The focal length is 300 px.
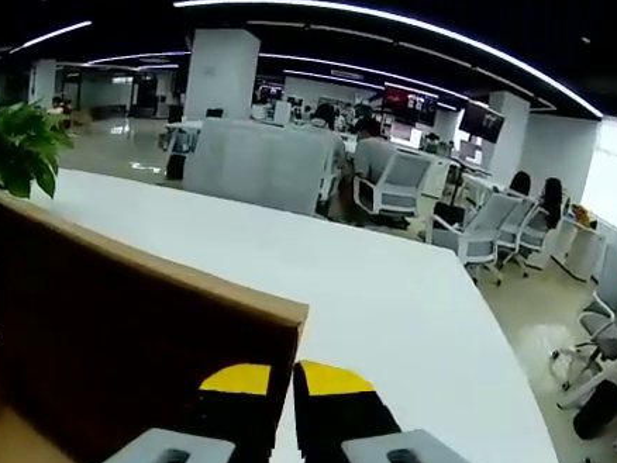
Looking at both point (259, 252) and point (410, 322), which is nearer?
point (410, 322)

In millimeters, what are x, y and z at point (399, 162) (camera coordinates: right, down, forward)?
(750, -555, 2305)

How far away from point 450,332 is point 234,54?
535.8 cm

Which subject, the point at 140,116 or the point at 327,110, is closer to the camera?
the point at 327,110

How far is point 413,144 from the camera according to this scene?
3.032 metres

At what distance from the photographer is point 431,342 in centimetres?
47.5

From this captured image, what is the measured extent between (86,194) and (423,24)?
3821 millimetres

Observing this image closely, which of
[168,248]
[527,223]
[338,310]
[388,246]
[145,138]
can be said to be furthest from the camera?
[145,138]

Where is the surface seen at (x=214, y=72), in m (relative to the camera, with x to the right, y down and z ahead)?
(-1.582, -2.821, 4.504)

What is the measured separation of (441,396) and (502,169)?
5480mm

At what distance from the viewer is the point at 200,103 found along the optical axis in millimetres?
4683

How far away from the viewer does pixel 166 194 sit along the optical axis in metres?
0.878

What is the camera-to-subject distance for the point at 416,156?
230.5 cm

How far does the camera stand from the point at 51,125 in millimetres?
460

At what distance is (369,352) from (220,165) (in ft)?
2.600

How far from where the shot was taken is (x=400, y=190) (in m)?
2.455

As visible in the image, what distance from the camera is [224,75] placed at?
4557mm

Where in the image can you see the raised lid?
(126, 321)
